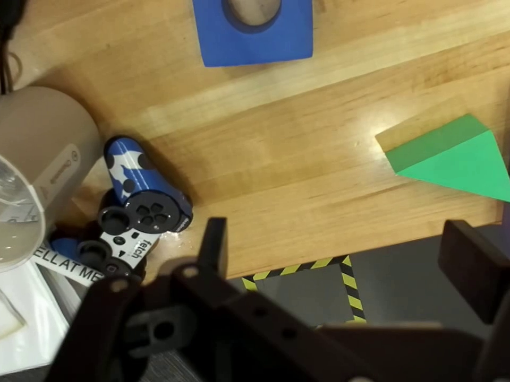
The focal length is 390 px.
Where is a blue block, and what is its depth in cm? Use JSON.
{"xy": [257, 45], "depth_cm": 26.1}
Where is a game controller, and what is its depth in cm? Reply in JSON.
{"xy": [146, 206], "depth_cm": 31.9}
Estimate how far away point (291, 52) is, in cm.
26.2
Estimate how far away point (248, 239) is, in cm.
38.8
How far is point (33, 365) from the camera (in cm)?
38.9
